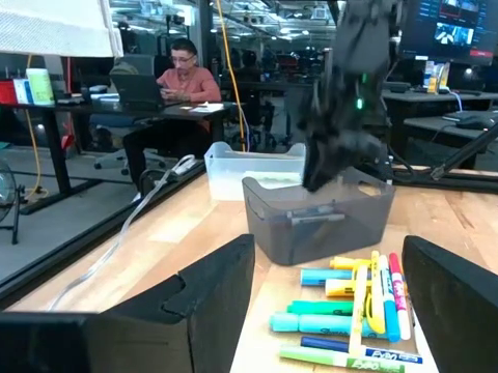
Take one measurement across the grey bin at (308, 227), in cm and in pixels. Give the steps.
Physical size ≈ 19.8 cm
Opposite edges: (248, 223), (390, 210)
Apparent size = √((390 - 248)² + (223 - 210)²) = 143 px
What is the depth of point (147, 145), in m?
2.552
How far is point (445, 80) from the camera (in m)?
1.520
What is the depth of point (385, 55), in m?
0.367
